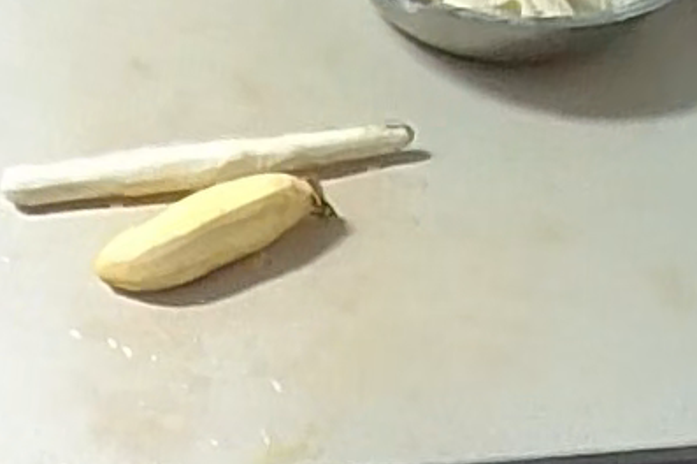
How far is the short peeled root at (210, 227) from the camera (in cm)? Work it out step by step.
Edge pixels: (100, 281), (313, 182)
Physical size ≈ 14.6 cm
Size in the image = √((313 − 100)² + (281 − 182)²) = 235 px
Focal length ≈ 1000 px
Depth = focal length × physical size / size in the image = 1000 × 14.6 / 235 = 62.1 cm
